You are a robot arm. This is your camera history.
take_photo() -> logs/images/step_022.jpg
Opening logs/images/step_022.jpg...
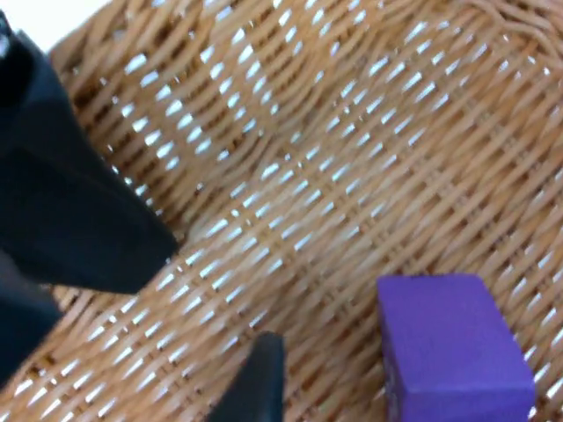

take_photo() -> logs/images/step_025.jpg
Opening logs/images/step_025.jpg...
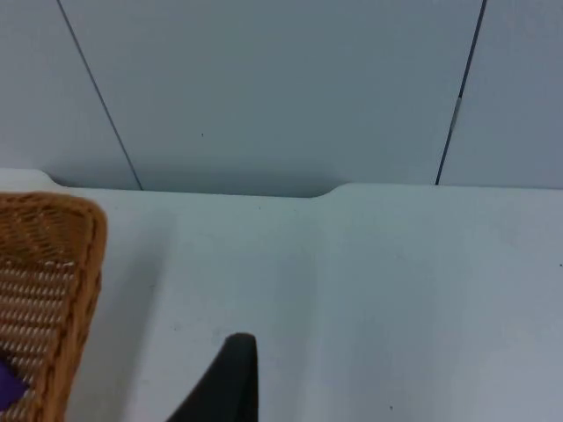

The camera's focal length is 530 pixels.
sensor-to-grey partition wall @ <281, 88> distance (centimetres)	58.3
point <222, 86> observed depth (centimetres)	59.1
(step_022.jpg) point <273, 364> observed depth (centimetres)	9.8
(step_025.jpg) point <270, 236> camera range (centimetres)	66.3
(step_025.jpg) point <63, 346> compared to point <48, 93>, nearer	point <63, 346>
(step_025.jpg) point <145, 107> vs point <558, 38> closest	point <558, 38>
